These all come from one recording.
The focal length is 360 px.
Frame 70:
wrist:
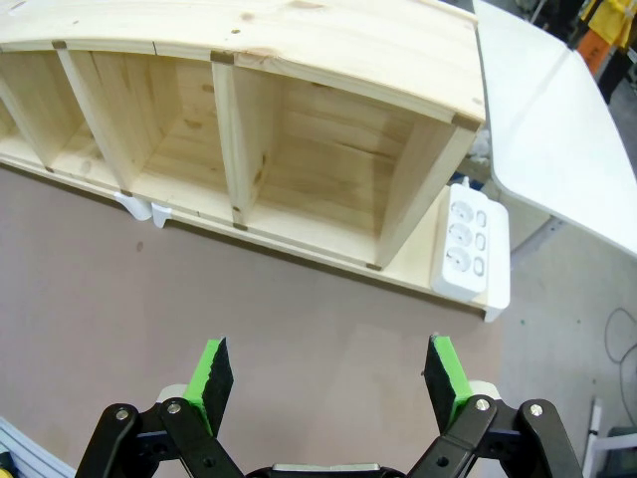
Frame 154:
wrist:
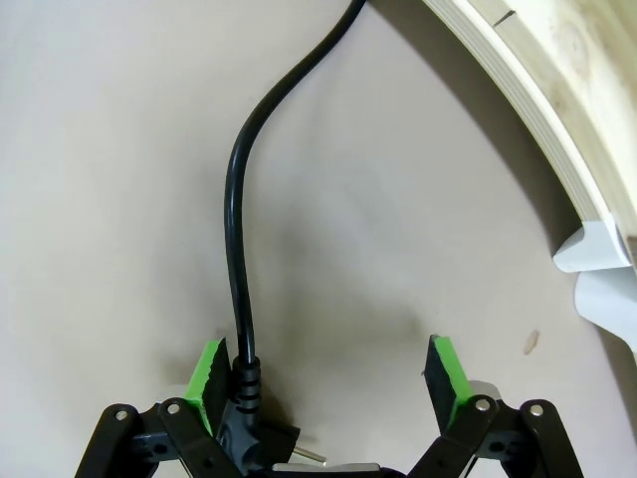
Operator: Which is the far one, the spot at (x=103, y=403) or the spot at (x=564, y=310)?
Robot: The spot at (x=564, y=310)
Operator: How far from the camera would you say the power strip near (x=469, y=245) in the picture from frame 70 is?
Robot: 486 mm
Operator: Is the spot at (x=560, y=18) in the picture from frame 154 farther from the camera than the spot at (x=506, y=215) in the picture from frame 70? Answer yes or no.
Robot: No
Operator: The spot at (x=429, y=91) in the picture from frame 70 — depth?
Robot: 243 mm
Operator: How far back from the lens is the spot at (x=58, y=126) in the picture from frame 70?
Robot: 473 mm
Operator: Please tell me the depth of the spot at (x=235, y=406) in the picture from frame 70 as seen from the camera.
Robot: 435 mm
